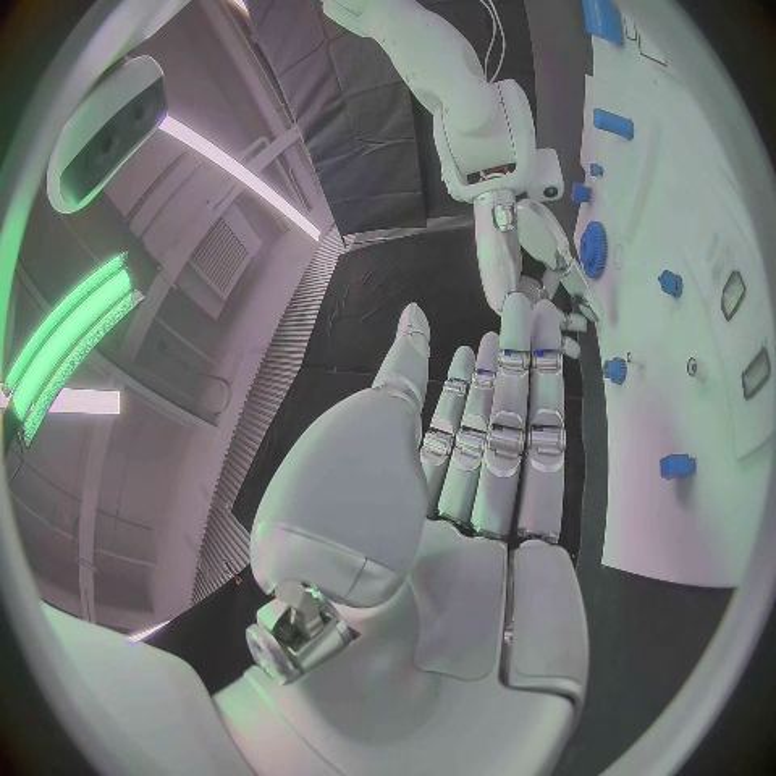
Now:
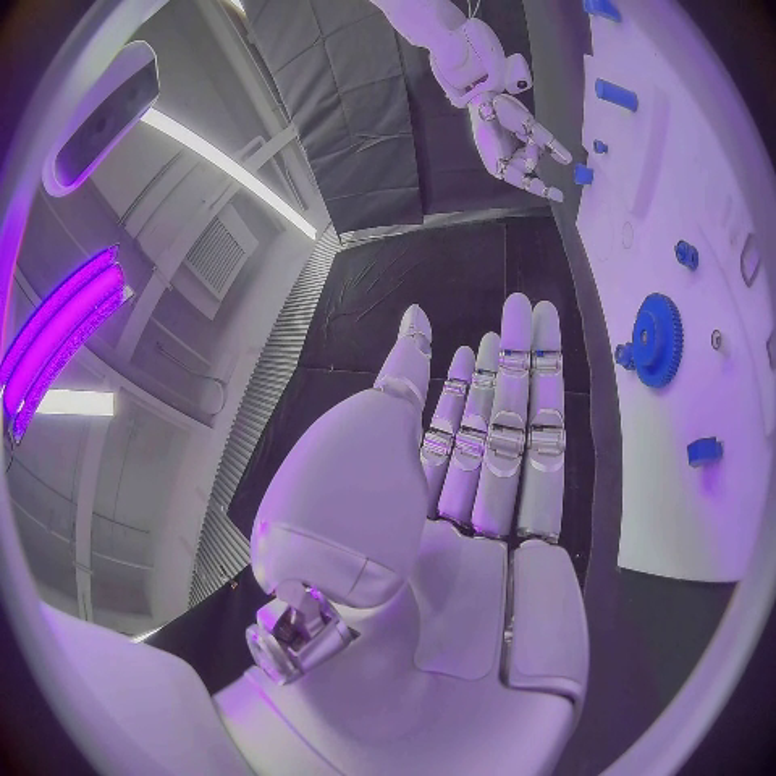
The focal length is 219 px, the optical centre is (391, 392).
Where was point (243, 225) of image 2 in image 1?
[247, 225]
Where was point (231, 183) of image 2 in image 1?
[236, 184]
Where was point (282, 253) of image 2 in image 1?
[285, 253]
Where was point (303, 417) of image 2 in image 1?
[307, 417]
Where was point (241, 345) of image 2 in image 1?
[245, 344]
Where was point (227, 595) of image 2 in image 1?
[232, 591]
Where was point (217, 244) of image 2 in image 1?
[221, 245]
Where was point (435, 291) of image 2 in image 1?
[437, 295]
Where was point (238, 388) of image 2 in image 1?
[242, 387]
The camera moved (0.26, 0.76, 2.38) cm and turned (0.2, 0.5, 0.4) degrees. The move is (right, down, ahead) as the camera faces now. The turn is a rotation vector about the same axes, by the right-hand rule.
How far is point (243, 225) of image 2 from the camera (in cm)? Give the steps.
Match in image 1: (247, 225)
Lens distortion: too large to triangulate
Depth: about 170.0 cm
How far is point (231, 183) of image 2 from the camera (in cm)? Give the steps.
Match in image 1: (236, 184)
Lens distortion: too large to triangulate
Depth: about 123.0 cm
